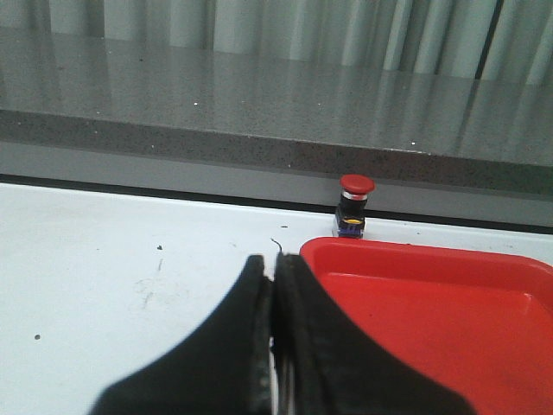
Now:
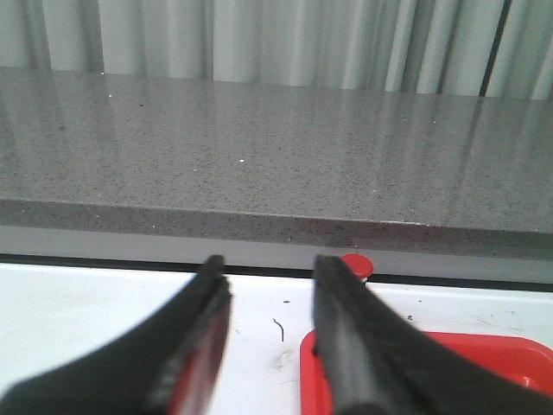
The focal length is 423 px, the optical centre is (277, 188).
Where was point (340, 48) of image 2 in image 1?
[340, 24]
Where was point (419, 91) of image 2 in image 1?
[417, 71]
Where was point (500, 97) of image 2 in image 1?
[495, 80]
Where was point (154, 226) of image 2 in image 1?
[153, 145]
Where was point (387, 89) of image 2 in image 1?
[385, 68]
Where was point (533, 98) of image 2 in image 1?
[527, 83]
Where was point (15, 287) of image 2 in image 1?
[5, 200]
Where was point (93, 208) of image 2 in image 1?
[92, 123]
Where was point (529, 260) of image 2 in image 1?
[528, 197]
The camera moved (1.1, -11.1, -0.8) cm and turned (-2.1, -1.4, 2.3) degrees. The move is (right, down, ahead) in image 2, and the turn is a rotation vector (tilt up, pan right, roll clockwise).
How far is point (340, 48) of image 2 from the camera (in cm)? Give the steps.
Match in image 1: (340, 24)
Lens distortion: small
With the camera's turn undone = (340, 24) rotated by (2.1, 1.4, -2.3) degrees = (345, 3)
Disparity in y = 3 - 48 = -45 px
Pixels from centre = 3 - 188 = -185 px
Depth = (focal length × move down - pixels from centre × move ahead) / disparity = (423 × (-11.1) - (-185) × (-0.8)) / (-45) = (-4695.3 - 148) / (-45) = -4843.3 / (-45) = 107.6 cm
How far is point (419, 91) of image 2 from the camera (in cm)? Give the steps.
Match in image 1: (417, 71)
Lens distortion: small
With the camera's turn undone = (417, 71) rotated by (2.1, 1.4, -2.3) degrees = (425, 47)
Disparity in y = 47 - 91 = -44 px
Pixels from centre = 47 - 188 = -141 px
Depth = (focal length × move down - pixels from centre × move ahead) / disparity = (423 × (-11.1) - (-141) × (-0.8)) / (-44) = (-4695.3 - 112.8) / (-44) = -4808.1 / (-44) = 109.3 cm
